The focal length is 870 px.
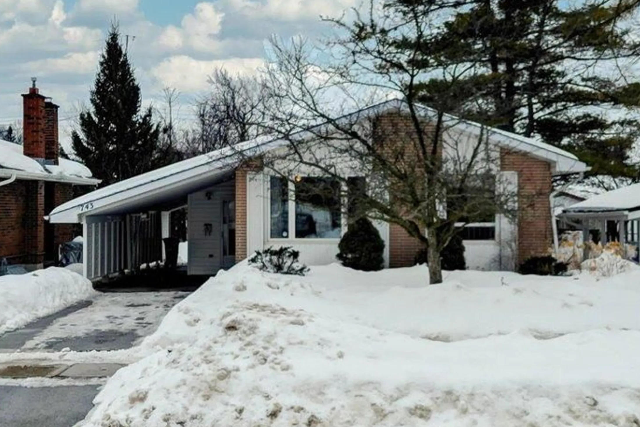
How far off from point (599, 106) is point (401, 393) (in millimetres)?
24558

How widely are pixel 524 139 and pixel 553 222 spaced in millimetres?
3156

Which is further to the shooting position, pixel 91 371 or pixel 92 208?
pixel 92 208

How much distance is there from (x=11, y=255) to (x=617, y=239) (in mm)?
25101

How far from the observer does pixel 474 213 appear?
1560 centimetres

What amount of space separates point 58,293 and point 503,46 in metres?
16.7

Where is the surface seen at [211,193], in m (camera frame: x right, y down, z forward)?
(-3.07, -0.57, 24.67)

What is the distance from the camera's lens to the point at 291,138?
1825cm

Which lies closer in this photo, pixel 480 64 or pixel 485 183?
pixel 485 183

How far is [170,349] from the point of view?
9292mm

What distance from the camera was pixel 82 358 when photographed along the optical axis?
39.8ft

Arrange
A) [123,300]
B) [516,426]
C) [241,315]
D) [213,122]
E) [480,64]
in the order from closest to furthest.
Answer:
[516,426] → [241,315] → [123,300] → [480,64] → [213,122]

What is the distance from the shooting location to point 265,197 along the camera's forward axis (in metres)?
21.0

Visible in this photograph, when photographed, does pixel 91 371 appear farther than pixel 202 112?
No

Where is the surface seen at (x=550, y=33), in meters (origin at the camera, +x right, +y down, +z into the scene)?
(7.65, -5.95, 28.76)

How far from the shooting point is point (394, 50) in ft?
76.6

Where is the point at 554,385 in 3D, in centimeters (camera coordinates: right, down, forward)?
(209, 153, 780)

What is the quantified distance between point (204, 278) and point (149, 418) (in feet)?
54.2

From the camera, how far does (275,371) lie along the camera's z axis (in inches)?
322

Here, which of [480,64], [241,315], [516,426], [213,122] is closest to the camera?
[516,426]

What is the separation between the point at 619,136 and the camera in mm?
30019

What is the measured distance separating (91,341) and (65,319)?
283 cm

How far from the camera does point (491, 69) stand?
30.1m
